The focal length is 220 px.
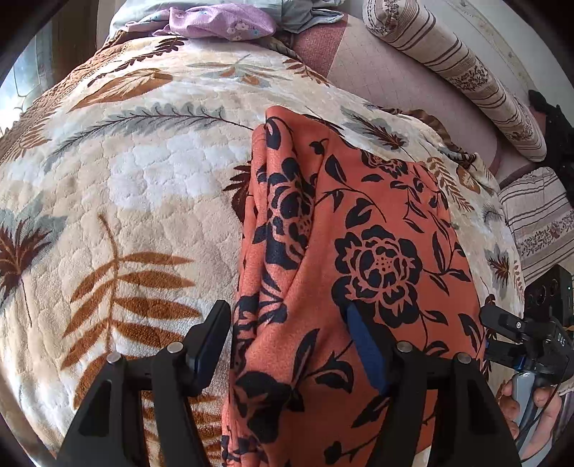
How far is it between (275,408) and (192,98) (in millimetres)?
308

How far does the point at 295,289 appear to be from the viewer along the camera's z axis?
0.10 metres

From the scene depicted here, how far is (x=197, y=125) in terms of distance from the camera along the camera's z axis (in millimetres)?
194

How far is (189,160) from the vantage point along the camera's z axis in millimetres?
171

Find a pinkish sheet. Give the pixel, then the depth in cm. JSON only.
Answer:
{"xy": [380, 68], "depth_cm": 35.5}

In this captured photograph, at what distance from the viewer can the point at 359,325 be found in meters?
0.09

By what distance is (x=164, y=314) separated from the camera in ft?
0.37

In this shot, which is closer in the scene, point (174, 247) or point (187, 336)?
point (187, 336)

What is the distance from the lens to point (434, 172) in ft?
1.10

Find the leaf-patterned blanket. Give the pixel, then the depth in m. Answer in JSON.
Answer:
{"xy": [118, 201], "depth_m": 0.132}

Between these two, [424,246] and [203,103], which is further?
[203,103]

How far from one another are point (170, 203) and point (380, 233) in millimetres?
153

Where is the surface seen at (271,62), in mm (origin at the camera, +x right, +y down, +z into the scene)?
(-29, -366, 323)

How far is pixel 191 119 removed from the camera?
195mm

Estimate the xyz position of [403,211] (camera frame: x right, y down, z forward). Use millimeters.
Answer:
(96, -29, 160)

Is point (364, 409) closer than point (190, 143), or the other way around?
point (364, 409)

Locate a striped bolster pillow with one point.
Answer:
(452, 75)

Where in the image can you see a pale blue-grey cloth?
(301, 14)

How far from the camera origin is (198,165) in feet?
0.56

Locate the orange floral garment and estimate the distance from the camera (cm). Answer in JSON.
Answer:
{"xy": [344, 273], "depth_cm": 11.5}

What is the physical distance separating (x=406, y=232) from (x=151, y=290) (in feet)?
0.59

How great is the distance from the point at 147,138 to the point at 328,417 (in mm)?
262
